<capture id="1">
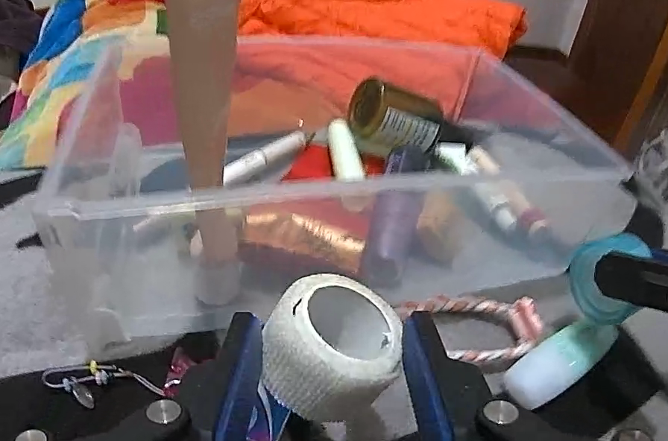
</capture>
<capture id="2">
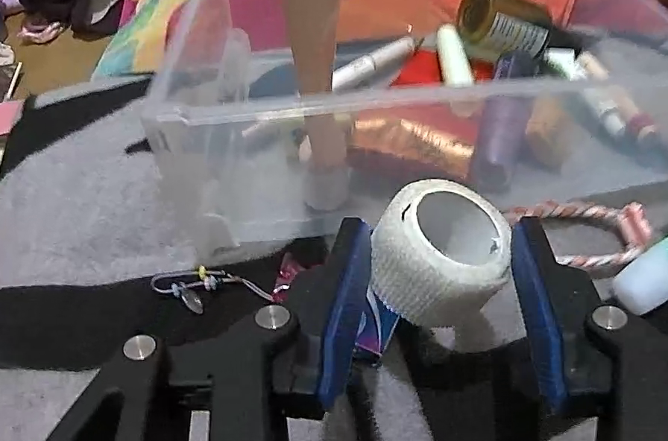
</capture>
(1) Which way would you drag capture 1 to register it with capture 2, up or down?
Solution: Up
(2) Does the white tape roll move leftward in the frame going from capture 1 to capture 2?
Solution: No
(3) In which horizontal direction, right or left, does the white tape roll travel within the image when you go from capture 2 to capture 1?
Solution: Left
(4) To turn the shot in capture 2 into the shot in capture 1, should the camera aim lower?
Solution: No
